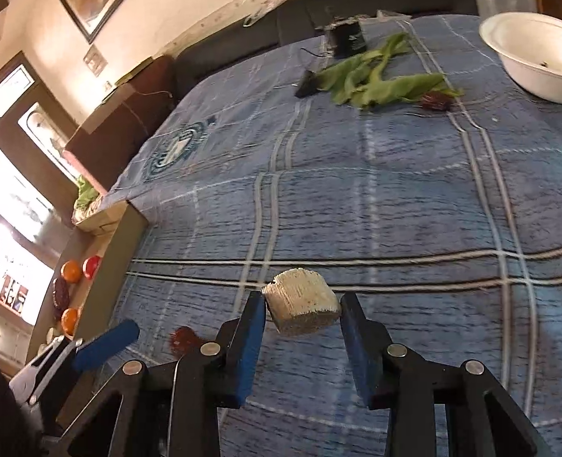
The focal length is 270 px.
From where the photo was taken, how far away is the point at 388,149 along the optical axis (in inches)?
6.88

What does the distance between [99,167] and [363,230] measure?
5.319 ft

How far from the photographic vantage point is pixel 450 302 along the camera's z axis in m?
0.10

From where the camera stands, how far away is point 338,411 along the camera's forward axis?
0.10m

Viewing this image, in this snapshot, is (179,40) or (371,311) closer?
(371,311)

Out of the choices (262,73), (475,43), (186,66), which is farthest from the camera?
(186,66)

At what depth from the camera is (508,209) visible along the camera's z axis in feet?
0.36

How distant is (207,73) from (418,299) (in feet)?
5.37

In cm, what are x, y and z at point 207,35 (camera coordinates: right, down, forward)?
(-50.5, -125.5, 134.3)

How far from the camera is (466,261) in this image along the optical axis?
0.359 ft

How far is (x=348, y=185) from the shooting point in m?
0.17

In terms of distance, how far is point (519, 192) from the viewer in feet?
0.35

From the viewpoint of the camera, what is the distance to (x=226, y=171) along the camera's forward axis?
268mm

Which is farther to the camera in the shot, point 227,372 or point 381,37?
point 381,37

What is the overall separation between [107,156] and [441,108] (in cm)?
165.4

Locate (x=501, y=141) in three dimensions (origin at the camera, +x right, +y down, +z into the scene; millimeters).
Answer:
(148, -60, 125)

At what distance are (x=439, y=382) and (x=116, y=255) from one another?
0.29 meters

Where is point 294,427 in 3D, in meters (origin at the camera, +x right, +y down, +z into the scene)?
(0.005, 0.099, 0.104)

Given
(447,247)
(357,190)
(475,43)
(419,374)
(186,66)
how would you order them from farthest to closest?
(186,66) > (475,43) > (357,190) > (447,247) > (419,374)

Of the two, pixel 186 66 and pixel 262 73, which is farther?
pixel 186 66

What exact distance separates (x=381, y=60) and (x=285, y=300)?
1.014ft

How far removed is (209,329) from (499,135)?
0.24 metres

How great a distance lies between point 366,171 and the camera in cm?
16.8
